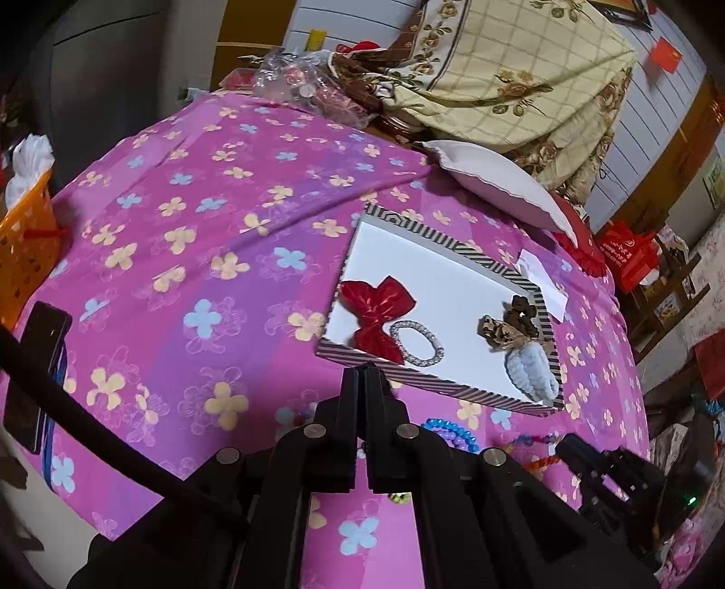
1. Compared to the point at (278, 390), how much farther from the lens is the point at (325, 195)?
14.1 cm
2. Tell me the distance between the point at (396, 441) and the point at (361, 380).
4.0 cm
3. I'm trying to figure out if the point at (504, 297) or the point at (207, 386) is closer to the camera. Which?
the point at (207, 386)
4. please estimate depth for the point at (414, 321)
31.8 cm
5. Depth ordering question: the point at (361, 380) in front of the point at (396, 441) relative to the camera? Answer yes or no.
no
